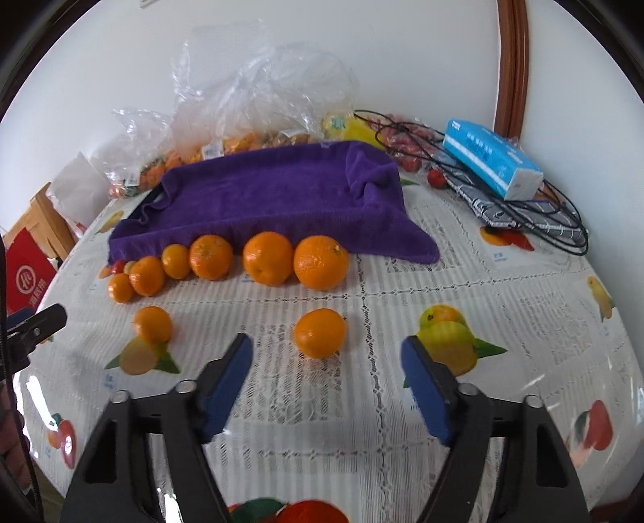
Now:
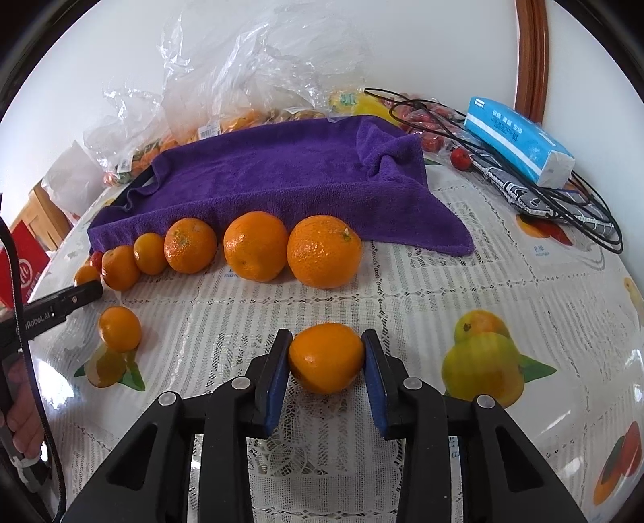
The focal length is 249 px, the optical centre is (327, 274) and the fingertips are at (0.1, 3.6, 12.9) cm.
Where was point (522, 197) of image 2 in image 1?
[487, 212]
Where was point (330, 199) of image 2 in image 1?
[324, 221]
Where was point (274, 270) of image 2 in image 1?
[283, 276]
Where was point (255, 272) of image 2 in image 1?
[269, 278]
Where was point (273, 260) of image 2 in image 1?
[283, 269]
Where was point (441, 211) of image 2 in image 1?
[412, 229]
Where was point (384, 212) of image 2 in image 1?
[366, 230]
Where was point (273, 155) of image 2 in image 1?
[274, 176]
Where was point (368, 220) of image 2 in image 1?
[354, 236]
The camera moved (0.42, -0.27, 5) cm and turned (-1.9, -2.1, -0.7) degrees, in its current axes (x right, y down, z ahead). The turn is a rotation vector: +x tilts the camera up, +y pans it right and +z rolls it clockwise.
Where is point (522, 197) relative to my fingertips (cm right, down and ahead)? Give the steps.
In image 1: (487, 212)
Lens distortion: too large to triangulate
Depth ≈ 17.4 cm
Right of the camera ≈ 18.7 cm
Down from the camera ≈ -7.3 cm
Offset = (right, down, depth) − fingertips = (18.7, -7.3, 17.4) − (0.1, 3.6, 12.9) = (18.6, -10.9, 4.5) cm
If I closed now, would that point be between the fingertips? no
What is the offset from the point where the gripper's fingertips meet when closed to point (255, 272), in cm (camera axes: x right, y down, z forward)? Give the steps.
In image 1: (269, 278)
Lens distortion: small
With the camera's turn undone = (269, 278) rotated by (1.9, 2.1, 0.7) degrees = (279, 269)
Parallax in x = 279 − 255 = 24 px
Pixels from centre = 279 − 327 = -48 px
Depth = (focal length × move right − pixels from centre × move ahead) / parallax = (249 × 0.42 − (-48) × 5) / 24 = (104.58 − (-240)) / 24 = 344.58 / 24 = 14.4 cm
Right of the camera = (x − centre x) × depth / focal length = (255 − 327) × 14.4 / 249 = -4.2 cm
Down from the camera = (y − centre y) × depth / focal length = (272 − 274) × 14.4 / 249 = -0.1 cm
Offset = (right, down, depth) − fingertips = (-4.2, -0.1, 14.4) − (0.1, 3.6, 12.9) = (-4.3, -3.7, 1.5) cm
If I closed now, would that point be between the fingertips? no
